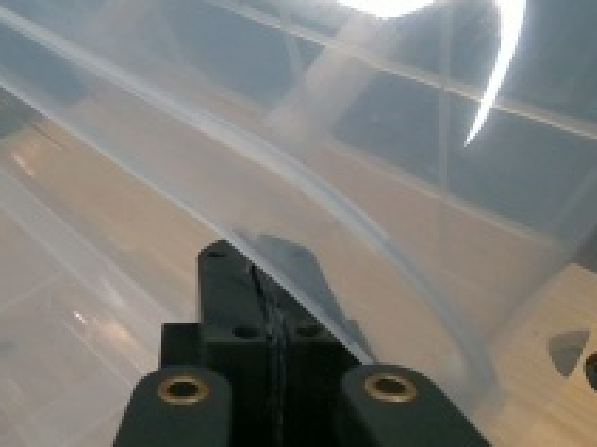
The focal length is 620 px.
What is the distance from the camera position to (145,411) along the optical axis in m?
0.065

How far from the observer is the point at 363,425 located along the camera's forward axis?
0.067m

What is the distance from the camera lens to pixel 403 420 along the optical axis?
0.224ft

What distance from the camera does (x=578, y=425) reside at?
385 millimetres

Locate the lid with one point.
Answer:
[335,86]

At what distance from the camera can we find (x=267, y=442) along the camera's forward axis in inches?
3.27

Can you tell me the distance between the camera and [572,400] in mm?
400

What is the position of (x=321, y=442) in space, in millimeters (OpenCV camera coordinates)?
(3, 29, 83)

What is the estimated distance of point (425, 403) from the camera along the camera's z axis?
72 mm

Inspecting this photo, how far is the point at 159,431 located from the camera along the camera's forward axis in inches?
2.45

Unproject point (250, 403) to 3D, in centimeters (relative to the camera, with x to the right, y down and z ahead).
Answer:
(-0.7, 2.4, 8.2)
